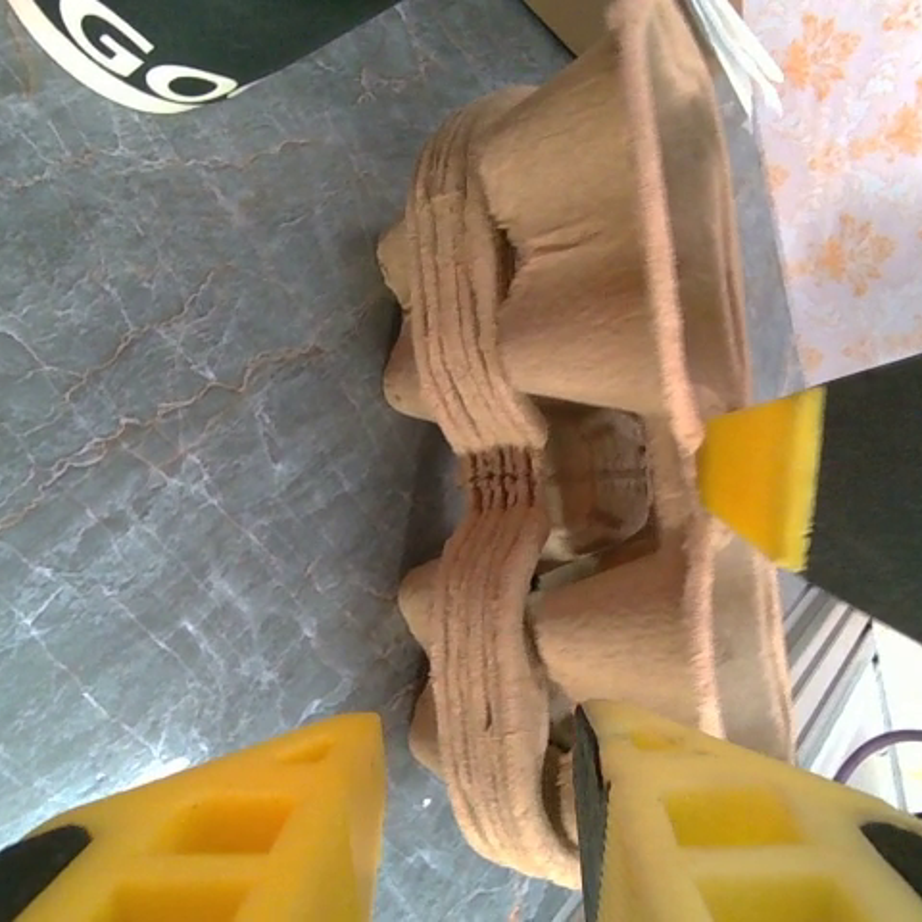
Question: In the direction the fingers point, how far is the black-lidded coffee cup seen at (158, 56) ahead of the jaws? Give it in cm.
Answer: roughly 11.5 cm

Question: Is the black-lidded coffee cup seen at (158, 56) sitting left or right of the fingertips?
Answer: left

